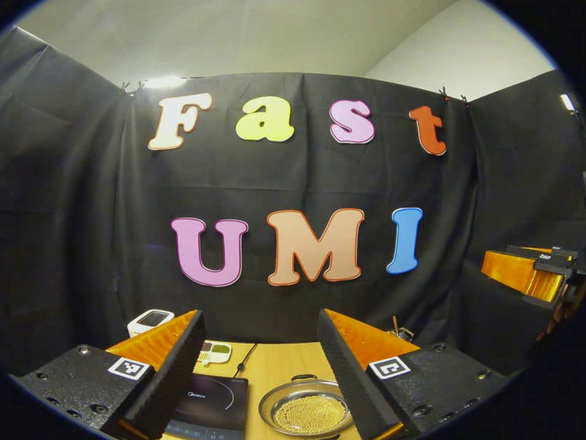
From this vantage point, how far off is the wooden table at x=272, y=366? Reply in plain English.
Close to 62.7 centimeters.
Estimate the true distance between the wooden table at x=272, y=366 and pixel x=353, y=305. Reply in plain English.
It comes to 39.1 centimeters.
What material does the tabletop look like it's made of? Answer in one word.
Wood
what depth is pixel x=414, y=112 at
Reply in plain English.
78.4 centimeters, roughly.
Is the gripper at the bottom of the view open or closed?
It's open
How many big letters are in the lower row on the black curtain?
Three letters
